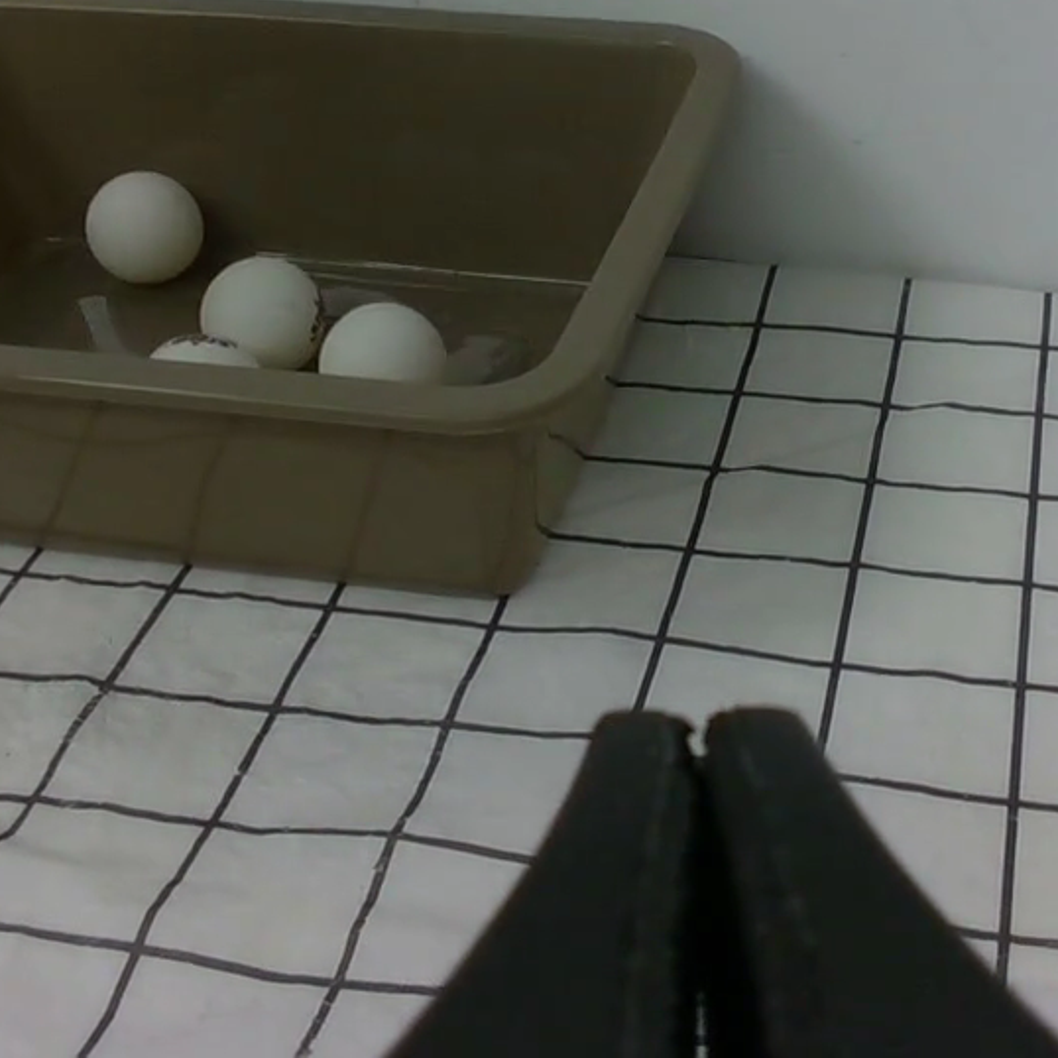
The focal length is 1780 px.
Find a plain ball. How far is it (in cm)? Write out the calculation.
Location: (142, 215)
Edges: (102, 186), (184, 268)
Apparent size = sqrt((184 - 102)**2 + (268 - 186)**2) = 116 px
Actual size ~ 4.0 cm
Depth = focal length * actual size / apparent size = 1780 * 4.0 / 116 = 61.4 cm
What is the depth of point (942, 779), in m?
0.44
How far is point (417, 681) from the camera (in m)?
0.48
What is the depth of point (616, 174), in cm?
61.3
